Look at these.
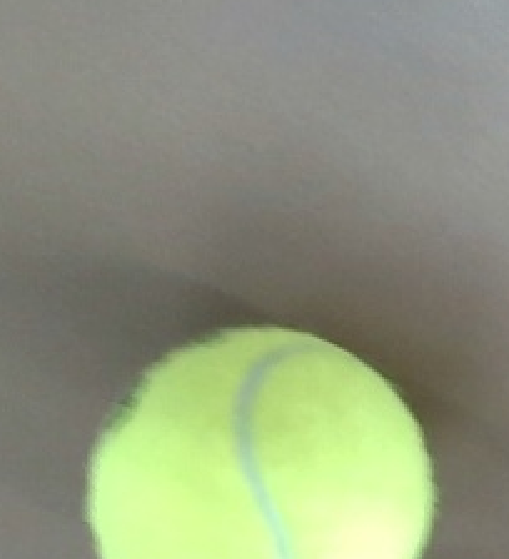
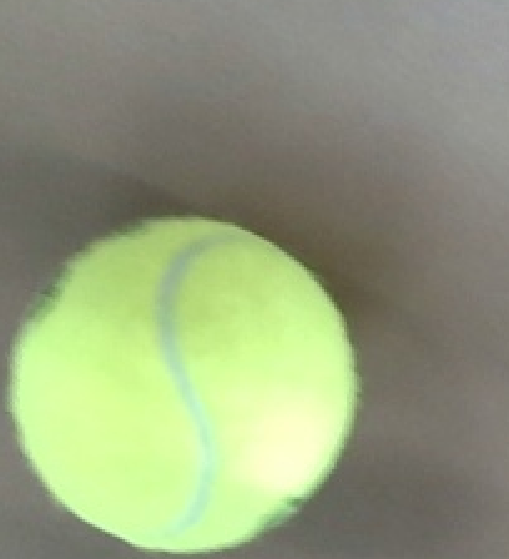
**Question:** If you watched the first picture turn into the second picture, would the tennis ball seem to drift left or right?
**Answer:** left

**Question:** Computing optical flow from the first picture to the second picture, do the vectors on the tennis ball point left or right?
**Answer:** left

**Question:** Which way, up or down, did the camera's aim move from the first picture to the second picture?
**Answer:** down

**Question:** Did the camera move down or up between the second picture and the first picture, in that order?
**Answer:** up

